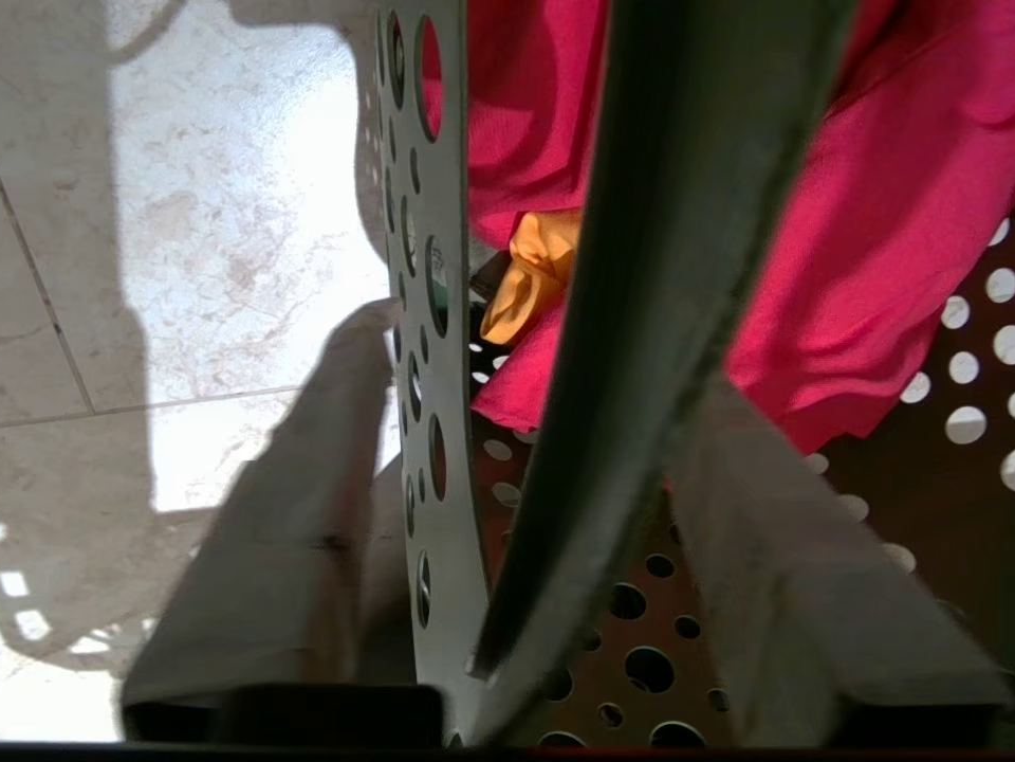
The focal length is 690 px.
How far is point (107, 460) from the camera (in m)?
0.511
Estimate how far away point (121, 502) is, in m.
0.532
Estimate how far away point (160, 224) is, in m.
0.431
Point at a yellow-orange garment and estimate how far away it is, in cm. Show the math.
Location: (536, 278)
Edge pixels: (511, 342), (556, 211)
Apparent span = √((556 − 511)² + (342 − 211)²) = 139 px
Physical span ≈ 5.8 cm
Distance = focal length × physical span / apparent span = 690 × 5.8 / 139 = 28.8 cm
